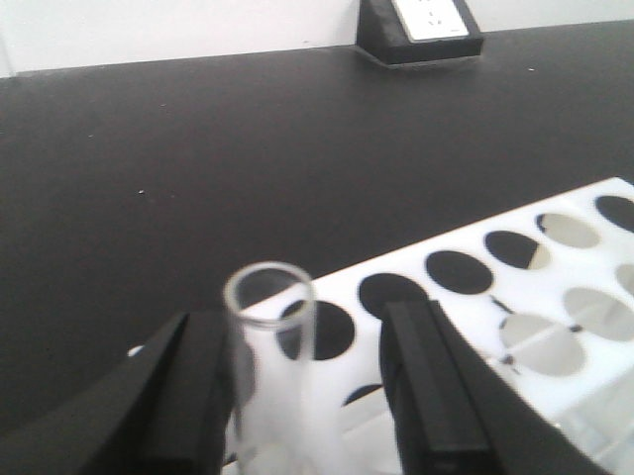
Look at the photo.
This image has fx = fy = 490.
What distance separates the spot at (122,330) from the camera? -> approximately 25.8 cm
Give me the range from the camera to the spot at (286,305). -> approximately 11.4 cm
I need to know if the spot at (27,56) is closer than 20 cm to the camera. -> no
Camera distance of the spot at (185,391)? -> approximately 8.5 cm
